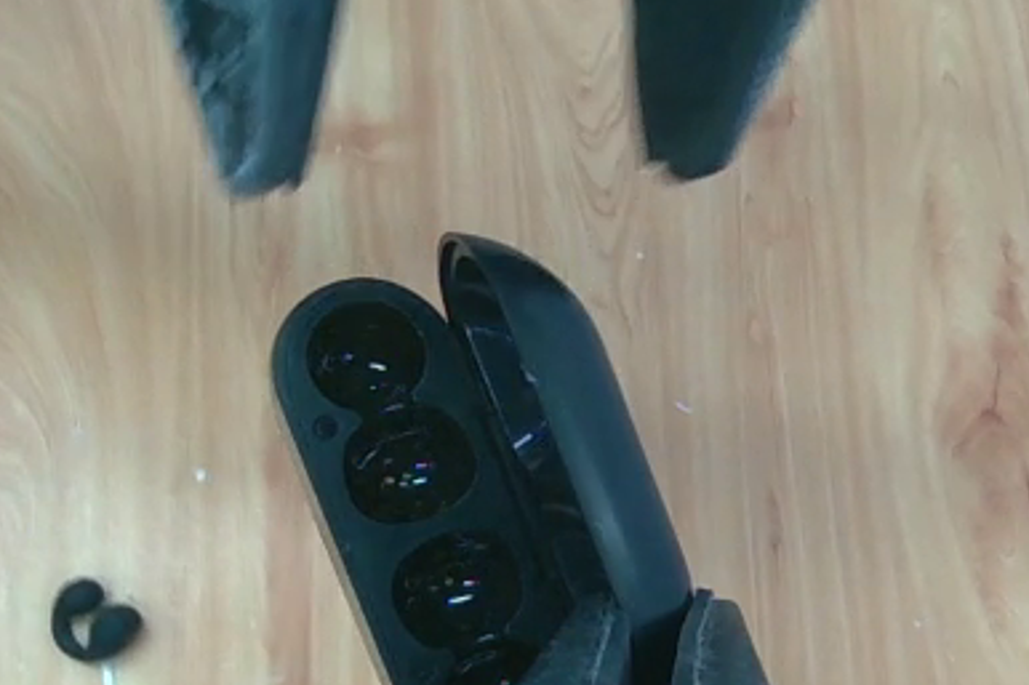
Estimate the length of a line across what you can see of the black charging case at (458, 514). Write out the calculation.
Physical size ≈ 4.0 cm
Endpoints: (334, 561), (641, 445)
Size in the image = sqrt((641 - 334)^2 + (561 - 445)^2) = 328 px
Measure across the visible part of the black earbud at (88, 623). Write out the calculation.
Physical size ≈ 2.6 cm
Endpoints: (56, 600), (125, 649)
Size in the image = sqrt((125 - 56)^2 + (649 - 600)^2) = 85 px
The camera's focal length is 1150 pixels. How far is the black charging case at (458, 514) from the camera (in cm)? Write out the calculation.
Distance from the camera = focal length * physical size / size in the image = 1150 * 4.0 / 328 = 14.0 cm
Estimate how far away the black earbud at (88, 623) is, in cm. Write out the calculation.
Distance from the camera = focal length * physical size / size in the image = 1150 * 2.6 / 85 = 35.2 cm
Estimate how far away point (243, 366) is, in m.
0.392
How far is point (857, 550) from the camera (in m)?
0.453
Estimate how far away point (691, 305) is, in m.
0.457
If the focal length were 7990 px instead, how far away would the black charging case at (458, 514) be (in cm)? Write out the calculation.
Distance from the camera = focal length * physical size / size in the image = 7990 * 4.0 / 328 = 97.4 cm
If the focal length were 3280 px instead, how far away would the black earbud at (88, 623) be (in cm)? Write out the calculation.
Distance from the camera = focal length * physical size / size in the image = 3280 * 2.6 / 85 = 100.3 cm
